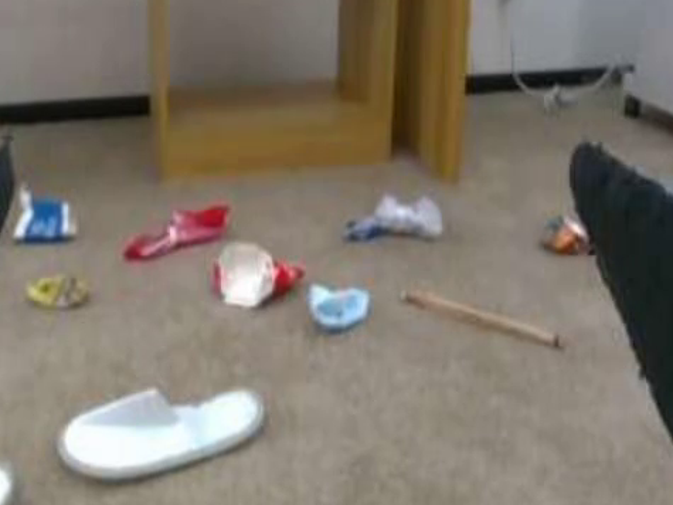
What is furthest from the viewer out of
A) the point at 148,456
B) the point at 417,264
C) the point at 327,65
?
the point at 327,65

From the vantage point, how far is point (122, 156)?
169.5cm

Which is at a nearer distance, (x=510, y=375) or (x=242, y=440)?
(x=242, y=440)

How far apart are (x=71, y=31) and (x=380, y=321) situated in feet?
4.089

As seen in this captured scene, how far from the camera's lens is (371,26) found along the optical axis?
175.9 centimetres

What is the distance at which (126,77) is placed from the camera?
6.404ft

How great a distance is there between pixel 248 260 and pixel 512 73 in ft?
4.933

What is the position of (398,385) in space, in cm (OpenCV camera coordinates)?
(8.4, 14.1, 101.6)

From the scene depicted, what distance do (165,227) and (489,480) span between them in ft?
2.341

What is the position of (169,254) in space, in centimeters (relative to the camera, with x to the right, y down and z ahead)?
(-32.5, 0.3, 128.3)

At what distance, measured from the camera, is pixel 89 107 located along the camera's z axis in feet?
6.331

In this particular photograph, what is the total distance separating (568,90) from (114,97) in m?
1.516

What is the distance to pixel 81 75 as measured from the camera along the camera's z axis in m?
1.907

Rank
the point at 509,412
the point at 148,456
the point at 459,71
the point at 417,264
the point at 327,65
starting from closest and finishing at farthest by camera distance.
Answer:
the point at 148,456
the point at 509,412
the point at 417,264
the point at 459,71
the point at 327,65

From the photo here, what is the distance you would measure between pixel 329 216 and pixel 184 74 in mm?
772

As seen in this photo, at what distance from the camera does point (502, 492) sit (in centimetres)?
86.2

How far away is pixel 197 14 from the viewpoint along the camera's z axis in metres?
1.970

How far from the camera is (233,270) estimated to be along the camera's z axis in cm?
116.0

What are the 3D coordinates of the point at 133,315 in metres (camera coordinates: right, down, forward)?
(-0.339, 0.079, 1.102)

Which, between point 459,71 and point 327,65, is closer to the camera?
point 459,71

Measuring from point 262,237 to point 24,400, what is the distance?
565 millimetres

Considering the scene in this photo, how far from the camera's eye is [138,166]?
1.645m

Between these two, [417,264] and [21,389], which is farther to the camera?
[417,264]
